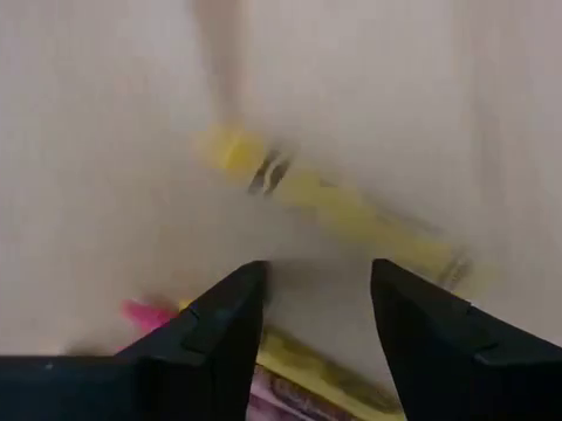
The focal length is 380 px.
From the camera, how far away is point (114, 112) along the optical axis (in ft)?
0.33

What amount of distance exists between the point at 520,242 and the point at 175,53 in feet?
0.40

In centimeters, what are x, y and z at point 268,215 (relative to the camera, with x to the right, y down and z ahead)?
(-0.4, 0.2, 11.0)

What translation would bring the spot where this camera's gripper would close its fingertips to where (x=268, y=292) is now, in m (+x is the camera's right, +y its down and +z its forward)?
(-0.015, 0.004, 0.002)

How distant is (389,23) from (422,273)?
7.6 cm

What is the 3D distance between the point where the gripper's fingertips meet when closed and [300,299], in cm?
1.0

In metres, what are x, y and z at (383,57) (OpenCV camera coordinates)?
(0.030, -0.044, 0.110)

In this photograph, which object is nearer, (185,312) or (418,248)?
(185,312)

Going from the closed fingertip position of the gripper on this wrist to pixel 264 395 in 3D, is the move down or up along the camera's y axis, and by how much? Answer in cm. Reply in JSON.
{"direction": "down", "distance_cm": 3.7}

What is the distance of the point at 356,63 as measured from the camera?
0.359 ft

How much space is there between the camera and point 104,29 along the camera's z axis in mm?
99

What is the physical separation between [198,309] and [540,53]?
0.13 meters

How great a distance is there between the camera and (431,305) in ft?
0.25

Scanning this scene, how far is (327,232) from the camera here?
0.371ft

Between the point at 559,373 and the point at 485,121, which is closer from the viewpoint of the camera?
the point at 559,373

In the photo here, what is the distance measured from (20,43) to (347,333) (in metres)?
0.12

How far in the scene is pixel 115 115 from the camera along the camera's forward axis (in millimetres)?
102

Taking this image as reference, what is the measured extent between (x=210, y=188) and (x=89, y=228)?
3.5cm

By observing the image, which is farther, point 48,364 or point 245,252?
point 245,252

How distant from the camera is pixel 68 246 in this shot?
104 mm

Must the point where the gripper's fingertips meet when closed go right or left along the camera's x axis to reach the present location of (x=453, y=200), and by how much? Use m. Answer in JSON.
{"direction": "right", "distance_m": 0.043}

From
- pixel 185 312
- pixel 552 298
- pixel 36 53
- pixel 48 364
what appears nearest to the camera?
pixel 48 364

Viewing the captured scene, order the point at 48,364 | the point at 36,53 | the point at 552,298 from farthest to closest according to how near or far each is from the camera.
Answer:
the point at 552,298
the point at 36,53
the point at 48,364

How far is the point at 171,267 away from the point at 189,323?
0.141 ft

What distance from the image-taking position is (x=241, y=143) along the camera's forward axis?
0.352 ft

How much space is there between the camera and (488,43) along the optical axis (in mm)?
114

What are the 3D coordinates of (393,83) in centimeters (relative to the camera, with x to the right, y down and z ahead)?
(3.3, -3.7, 11.1)
